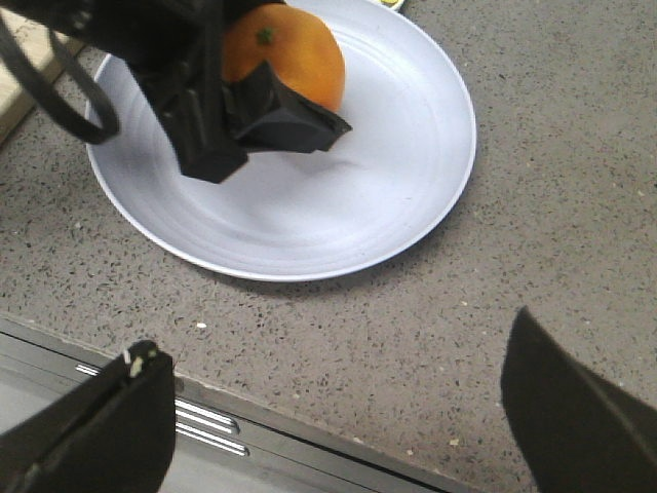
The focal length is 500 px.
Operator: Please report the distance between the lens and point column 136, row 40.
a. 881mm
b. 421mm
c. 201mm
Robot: c
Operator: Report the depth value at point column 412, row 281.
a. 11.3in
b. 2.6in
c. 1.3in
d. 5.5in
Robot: a
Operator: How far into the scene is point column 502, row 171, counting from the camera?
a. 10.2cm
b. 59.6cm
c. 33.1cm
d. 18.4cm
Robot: c
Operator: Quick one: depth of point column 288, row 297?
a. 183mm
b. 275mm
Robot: b
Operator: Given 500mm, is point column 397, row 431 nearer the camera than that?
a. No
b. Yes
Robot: b
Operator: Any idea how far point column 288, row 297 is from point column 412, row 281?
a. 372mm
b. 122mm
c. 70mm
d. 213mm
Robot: c
